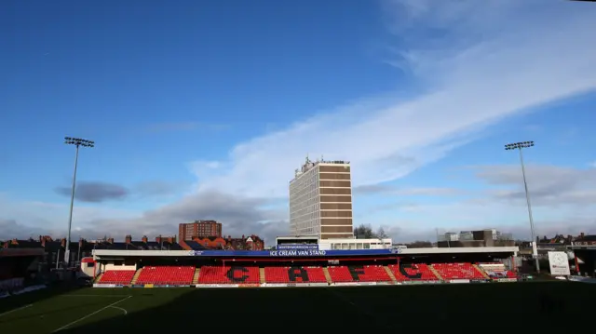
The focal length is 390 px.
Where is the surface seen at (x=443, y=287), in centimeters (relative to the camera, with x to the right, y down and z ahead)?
(2838, 2357, 7588)

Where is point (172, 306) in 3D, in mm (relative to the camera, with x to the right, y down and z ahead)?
(-17468, 19481, 54344)

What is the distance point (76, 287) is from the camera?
77125mm

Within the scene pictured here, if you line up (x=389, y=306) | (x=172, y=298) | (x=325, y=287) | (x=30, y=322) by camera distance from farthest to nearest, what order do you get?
(x=325, y=287)
(x=172, y=298)
(x=389, y=306)
(x=30, y=322)

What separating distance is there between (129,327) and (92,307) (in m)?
17.4

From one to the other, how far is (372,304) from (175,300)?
1202 inches

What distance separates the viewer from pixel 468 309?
49562 mm

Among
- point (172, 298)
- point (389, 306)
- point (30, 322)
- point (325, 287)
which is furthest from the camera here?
point (325, 287)

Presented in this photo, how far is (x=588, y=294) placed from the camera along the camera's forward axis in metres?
61.8

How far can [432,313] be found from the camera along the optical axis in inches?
1843

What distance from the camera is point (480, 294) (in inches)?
2552

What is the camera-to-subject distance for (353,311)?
4972 cm

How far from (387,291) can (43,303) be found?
55.4 m

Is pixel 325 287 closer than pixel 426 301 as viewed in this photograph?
No

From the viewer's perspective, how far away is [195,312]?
4956 centimetres

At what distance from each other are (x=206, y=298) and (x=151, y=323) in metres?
22.4

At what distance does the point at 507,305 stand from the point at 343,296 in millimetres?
24537

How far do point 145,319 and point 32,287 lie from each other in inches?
1819

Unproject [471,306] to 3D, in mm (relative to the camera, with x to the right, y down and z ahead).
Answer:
(23108, 18585, 51844)

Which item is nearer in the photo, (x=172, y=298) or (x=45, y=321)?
(x=45, y=321)

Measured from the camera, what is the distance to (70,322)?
42250mm

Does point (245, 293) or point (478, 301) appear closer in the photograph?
point (478, 301)

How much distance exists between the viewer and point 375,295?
66.1m
